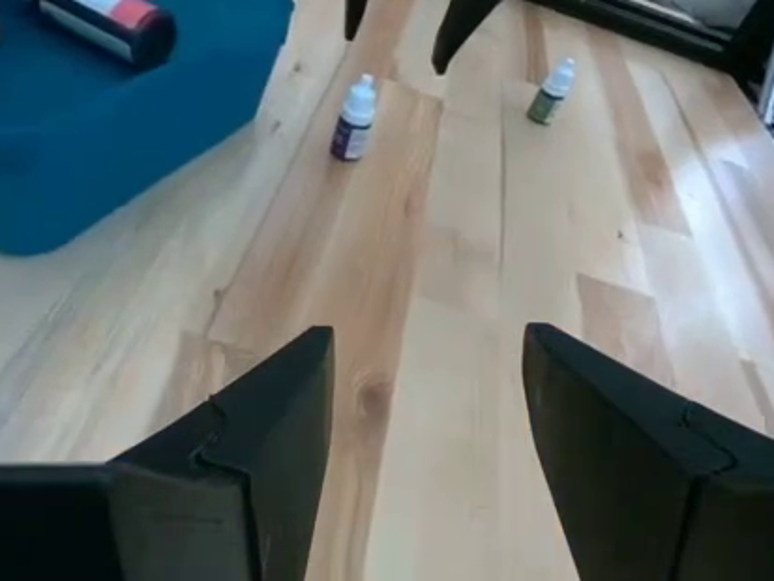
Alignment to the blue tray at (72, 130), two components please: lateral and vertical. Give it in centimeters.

11.6 left, then 2.3 up

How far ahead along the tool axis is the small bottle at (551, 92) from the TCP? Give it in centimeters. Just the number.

35.3

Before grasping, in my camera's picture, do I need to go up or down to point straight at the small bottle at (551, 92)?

up

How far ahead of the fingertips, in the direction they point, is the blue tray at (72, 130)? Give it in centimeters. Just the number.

11.1

